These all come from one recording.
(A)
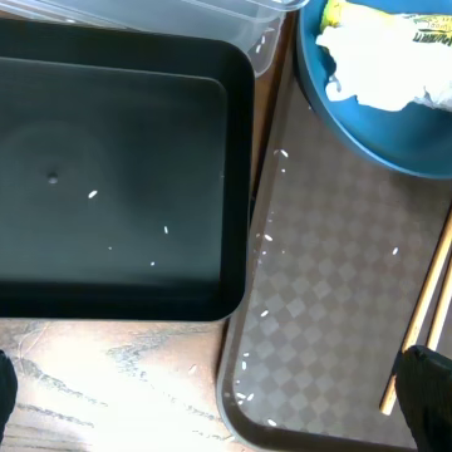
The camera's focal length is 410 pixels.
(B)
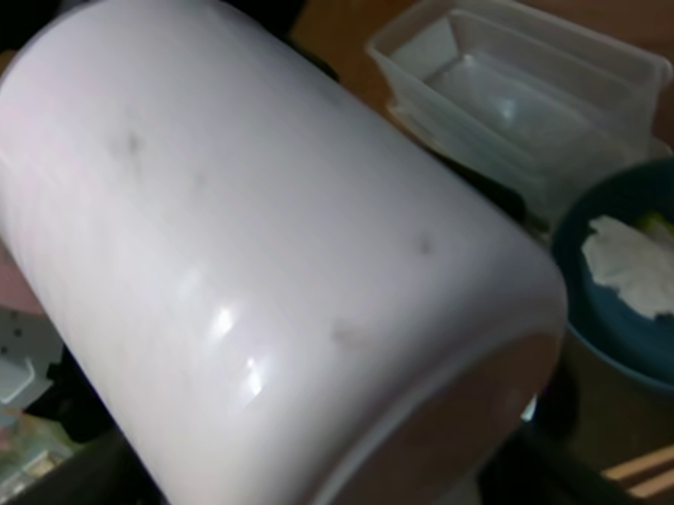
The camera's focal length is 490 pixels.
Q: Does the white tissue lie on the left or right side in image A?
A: right
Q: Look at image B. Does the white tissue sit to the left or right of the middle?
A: right
